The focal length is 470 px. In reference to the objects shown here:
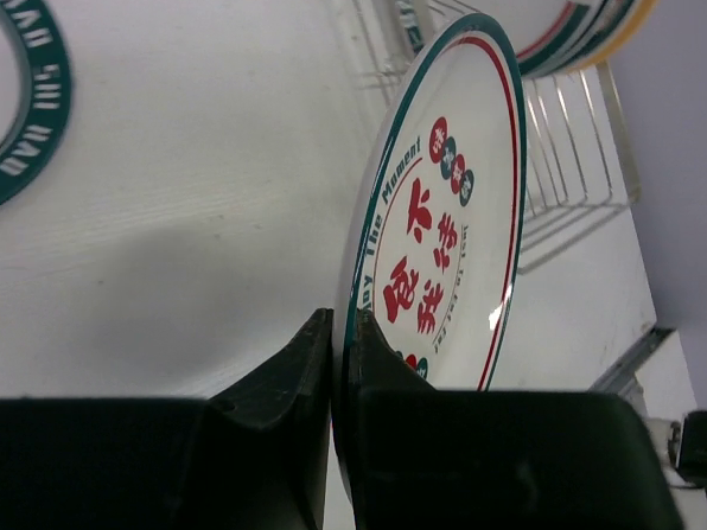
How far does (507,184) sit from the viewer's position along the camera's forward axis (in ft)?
0.813

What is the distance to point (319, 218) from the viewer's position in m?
0.402

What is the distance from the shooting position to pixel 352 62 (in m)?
0.444

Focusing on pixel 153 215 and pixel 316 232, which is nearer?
pixel 153 215

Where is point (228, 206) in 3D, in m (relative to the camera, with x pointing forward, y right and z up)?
(0.354, -0.095, 0.044)

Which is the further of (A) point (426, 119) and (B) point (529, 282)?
(B) point (529, 282)

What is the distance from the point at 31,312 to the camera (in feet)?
0.898

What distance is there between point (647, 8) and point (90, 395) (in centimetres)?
55.5

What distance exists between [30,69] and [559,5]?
1.404 ft

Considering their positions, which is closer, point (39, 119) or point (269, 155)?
point (39, 119)

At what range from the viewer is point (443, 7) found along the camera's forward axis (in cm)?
46.6

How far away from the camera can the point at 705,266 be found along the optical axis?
2.530 ft

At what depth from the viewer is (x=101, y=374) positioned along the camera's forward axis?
0.292m

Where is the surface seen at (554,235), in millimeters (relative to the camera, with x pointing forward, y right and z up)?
(625, 274, 40)

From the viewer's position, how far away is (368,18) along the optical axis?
0.461 metres

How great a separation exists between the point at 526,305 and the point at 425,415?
577 mm

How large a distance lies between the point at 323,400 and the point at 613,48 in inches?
19.58

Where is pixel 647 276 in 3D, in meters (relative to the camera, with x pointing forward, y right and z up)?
(0.842, 0.543, -0.022)

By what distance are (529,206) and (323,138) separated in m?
0.312

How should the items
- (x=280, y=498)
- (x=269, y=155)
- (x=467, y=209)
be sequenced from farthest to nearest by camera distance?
(x=269, y=155), (x=467, y=209), (x=280, y=498)

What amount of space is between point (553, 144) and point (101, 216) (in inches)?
22.68

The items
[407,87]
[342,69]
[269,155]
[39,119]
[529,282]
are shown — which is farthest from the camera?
[529,282]

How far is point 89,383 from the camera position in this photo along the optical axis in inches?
11.30
